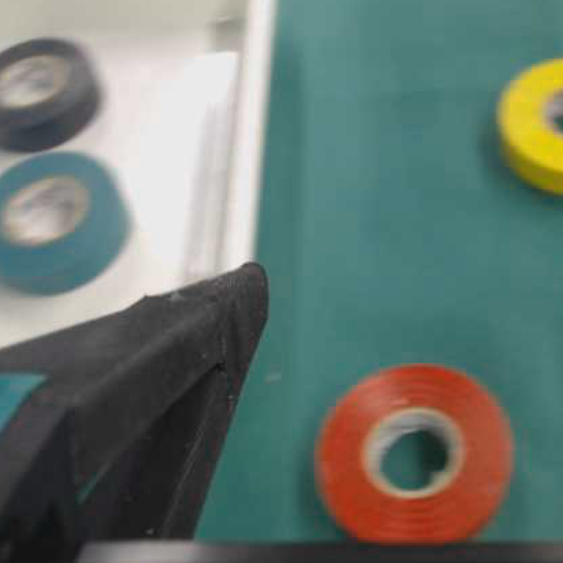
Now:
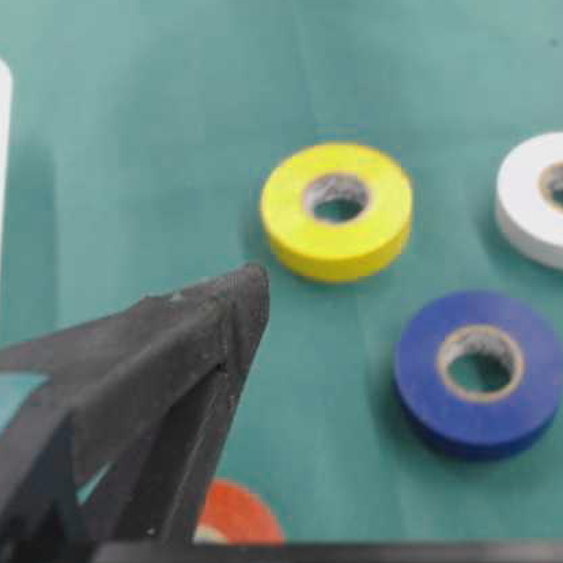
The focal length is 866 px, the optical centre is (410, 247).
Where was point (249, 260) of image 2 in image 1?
[485, 166]
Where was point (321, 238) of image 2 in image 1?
[560, 151]
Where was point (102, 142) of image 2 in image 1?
[350, 40]
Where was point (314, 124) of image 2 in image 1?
[556, 38]
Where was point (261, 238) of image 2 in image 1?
[498, 149]
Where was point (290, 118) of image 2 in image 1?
[532, 31]
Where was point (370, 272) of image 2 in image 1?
out of view
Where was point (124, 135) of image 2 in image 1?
[371, 35]
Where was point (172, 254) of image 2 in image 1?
[411, 153]
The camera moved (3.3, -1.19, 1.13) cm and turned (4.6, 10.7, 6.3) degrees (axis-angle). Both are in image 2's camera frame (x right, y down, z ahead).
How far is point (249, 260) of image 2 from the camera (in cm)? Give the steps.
Match in image 1: (485, 166)
Lens distortion: small
Without the rotation = (485, 166) rotated by (-4.6, -10.7, -6.3) degrees = (318, 237)
Disparity in x = 318 − 249 = 69 px
Pixels from centre = 318 − 410 = -92 px
Depth = (focal length × move right − pixels from centre × move ahead) ÷ disparity = (866 × 3.3 − (-92) × 1.13) ÷ 69 = (2857.8 − (-103.96)) ÷ 69 = 2961.76 ÷ 69 = 42.9 cm
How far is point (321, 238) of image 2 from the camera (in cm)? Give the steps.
Match in image 1: (560, 151)
Lens distortion: small
Without the rotation = (560, 151) rotated by (-4.6, -10.7, -6.3) degrees = (389, 215)
Disparity in x = 389 − 321 = 68 px
Pixels from centre = 389 − 410 = -21 px
Depth = (focal length × move right − pixels from centre × move ahead) ÷ disparity = (866 × 3.3 − (-21) × 1.13) ÷ 68 = (2857.8 − (-23.73)) ÷ 68 = 2881.53 ÷ 68 = 42.4 cm
